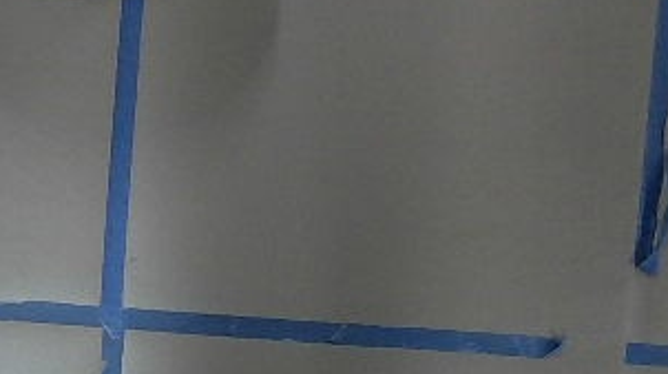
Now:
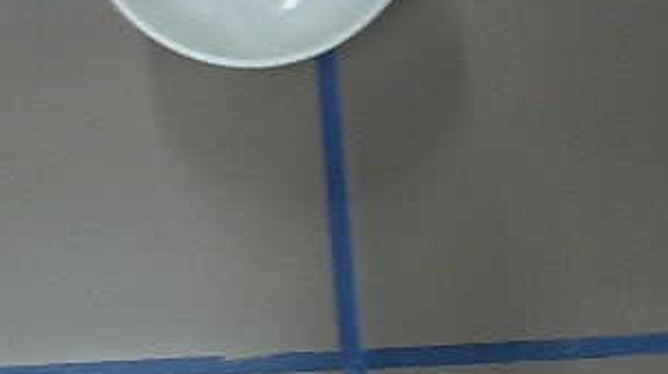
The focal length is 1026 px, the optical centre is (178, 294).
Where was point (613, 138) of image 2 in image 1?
[414, 122]
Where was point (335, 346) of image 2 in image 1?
[95, 300]
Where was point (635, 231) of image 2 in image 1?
[423, 222]
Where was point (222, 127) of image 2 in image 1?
[7, 50]
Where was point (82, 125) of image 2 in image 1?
out of view
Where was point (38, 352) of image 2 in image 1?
out of view
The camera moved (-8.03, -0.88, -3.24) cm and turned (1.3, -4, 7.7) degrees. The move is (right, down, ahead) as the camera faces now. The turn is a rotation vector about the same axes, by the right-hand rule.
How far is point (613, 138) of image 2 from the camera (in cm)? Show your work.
Same point in image 1: (414, 122)
Lens distortion: small
Without the rotation = (414, 122) rotated by (-1.3, 4, -7.7) degrees = (465, 108)
Shift in x = 465 - 613 = -148 px
Pixels from centre = 465 - 178 = 287 px
Depth = (focal length * move right - pixels from centre * move ahead) / shift = (1026 * (-8.03) - 287 * (-3.24)) / (-148) = (-8238.78 - (-929.88)) / (-148) = -7308.9 / (-148) = 49.4 cm
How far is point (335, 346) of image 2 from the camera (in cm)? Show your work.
Same point in image 1: (95, 300)
Lens distortion: small
Without the rotation = (95, 300) rotated by (-1.3, 4, -7.7) degrees = (170, 329)
Shift in x = 170 - 335 = -165 px
Pixels from centre = 170 - 178 = -8 px
Depth = (focal length * move right - pixels from centre * move ahead) / shift = (1026 * (-8.03) - (-8) * (-3.24)) / (-165) = (-8238.78 - 25.92) / (-165) = -8264.7 / (-165) = 50.1 cm
